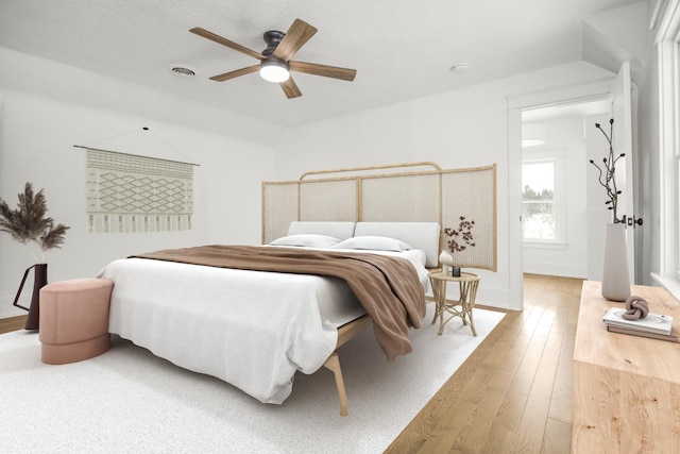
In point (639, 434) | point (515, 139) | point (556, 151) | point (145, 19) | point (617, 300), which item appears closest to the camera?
point (639, 434)

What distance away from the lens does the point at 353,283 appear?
1921 millimetres

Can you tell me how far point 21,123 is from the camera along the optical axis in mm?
3461

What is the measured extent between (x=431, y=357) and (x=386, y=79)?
2.98m

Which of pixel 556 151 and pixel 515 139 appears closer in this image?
pixel 515 139

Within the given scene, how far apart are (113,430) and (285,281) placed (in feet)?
3.42

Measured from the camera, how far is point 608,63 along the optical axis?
3.13 meters

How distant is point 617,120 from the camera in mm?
2721

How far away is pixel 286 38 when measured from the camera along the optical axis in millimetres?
2385

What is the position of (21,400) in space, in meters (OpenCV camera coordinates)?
(-1.73, 0.94, 1.84)

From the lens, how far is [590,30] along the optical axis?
9.27 ft

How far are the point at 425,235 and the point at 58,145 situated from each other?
4.14 metres

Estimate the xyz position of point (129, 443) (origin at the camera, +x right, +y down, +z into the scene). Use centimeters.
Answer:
(-93, 96, 149)

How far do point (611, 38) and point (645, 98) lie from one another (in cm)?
58

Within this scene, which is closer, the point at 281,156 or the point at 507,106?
the point at 507,106

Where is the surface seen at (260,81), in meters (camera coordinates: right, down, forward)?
(-0.92, -1.70, 3.94)

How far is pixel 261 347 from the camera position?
1744 mm

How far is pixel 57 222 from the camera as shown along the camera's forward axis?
3.68 m

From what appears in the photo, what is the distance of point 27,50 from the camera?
3168mm

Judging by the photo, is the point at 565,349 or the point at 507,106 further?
the point at 507,106

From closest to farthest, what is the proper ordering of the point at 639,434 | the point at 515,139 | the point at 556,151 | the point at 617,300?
the point at 639,434 → the point at 617,300 → the point at 515,139 → the point at 556,151

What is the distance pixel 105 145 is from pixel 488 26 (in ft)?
14.0

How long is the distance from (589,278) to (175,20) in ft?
17.4
